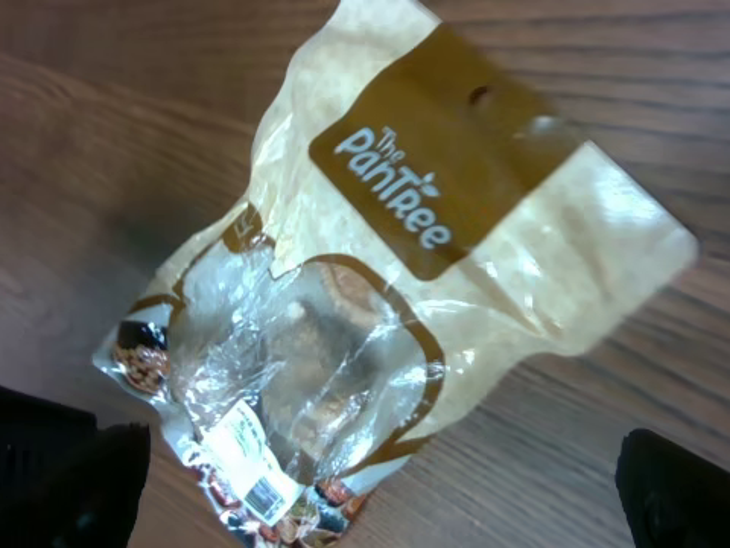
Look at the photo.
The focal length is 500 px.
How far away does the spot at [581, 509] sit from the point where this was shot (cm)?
Close to 16.0 cm.
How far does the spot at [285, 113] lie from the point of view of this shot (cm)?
The camera is 20.0 cm from the spot at [285, 113].
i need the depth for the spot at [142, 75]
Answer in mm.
Maybe 273 mm.
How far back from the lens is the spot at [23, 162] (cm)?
36.4 cm from the camera.
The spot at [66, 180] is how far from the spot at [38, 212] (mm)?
roughly 48 mm
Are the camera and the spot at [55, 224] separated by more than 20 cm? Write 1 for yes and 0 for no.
1
